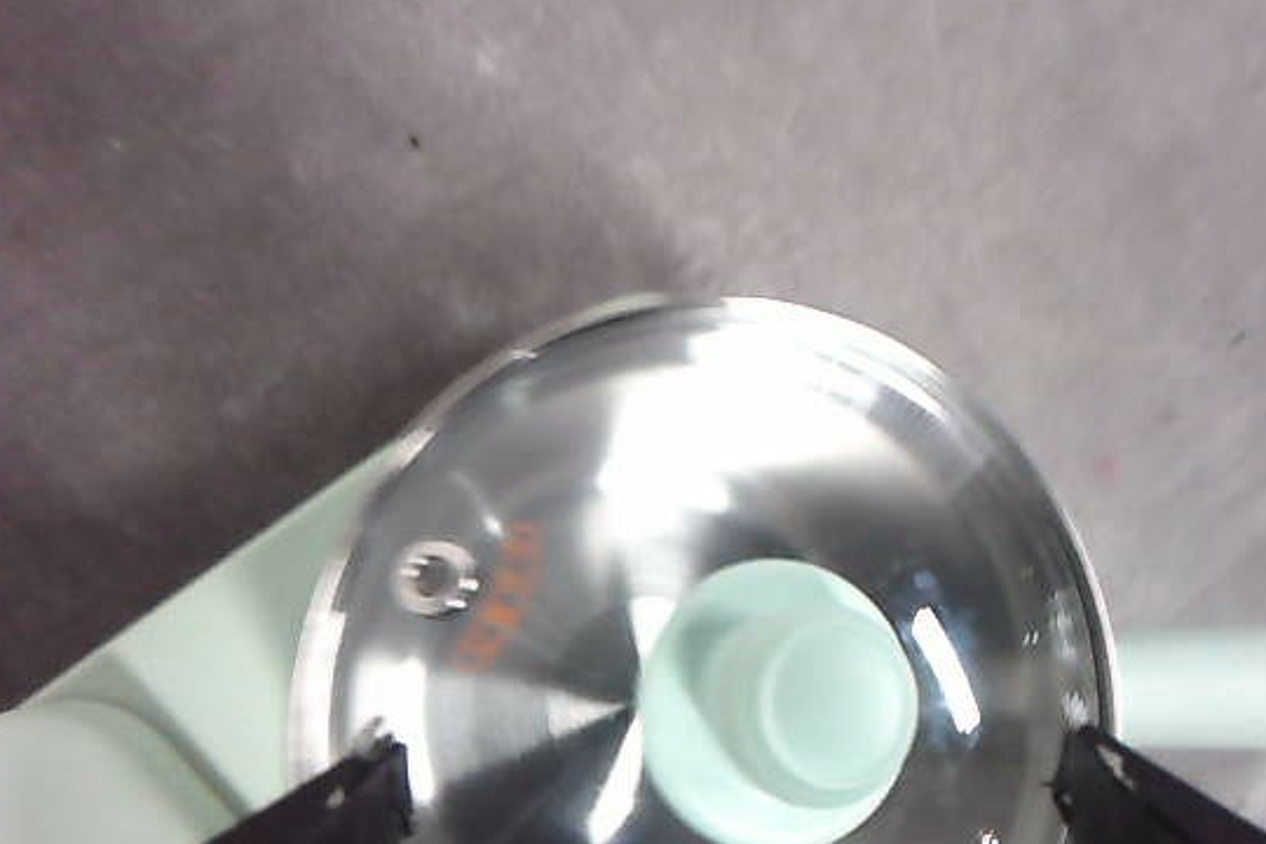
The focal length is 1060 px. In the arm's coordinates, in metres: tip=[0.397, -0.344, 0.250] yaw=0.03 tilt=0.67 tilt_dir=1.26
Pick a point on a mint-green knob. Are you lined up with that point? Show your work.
Mint-green knob: pixel (779, 704)
Where the gripper would land, going straight down: (662, 777)
Gap right in the picture ≈ 0.013 m
Gap up in the picture ≈ 0.010 m
Picture right, in the arm's axes = (cos(yaw), sin(yaw)) = (cos(0.03), sin(0.03)) = (1.000, 0.030)
Picture up, in the arm's axes = (-sin(yaw), cos(yaw)) = (-0.030, 1.000)
Move = gap right × picture right + gap up × picture up = 0.013 × (1.000, 0.030) + 0.010 × (-0.030, 1.000) = (0.013, 0.010) m
Target = tip + move = (0.397, -0.344) + (0.013, 0.010) = (0.410, -0.334) m
Length of the move = √(0.013² + 0.010²) = 0.016 m
Lined up (within 0.02 m)? 0.016 < 0.02, so yes
